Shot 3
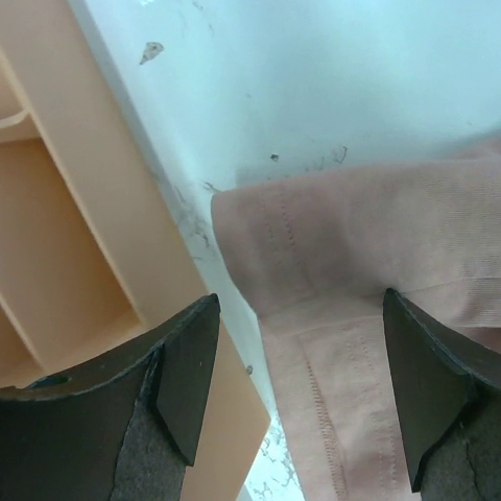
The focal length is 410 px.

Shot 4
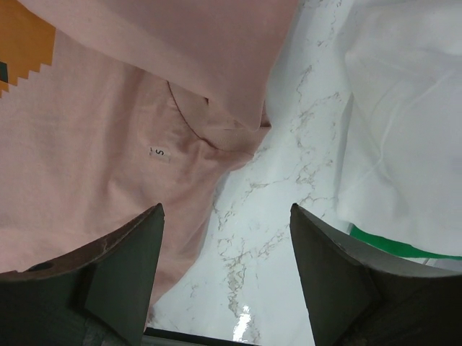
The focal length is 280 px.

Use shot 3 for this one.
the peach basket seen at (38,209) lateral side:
left
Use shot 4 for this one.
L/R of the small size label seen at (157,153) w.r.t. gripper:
left
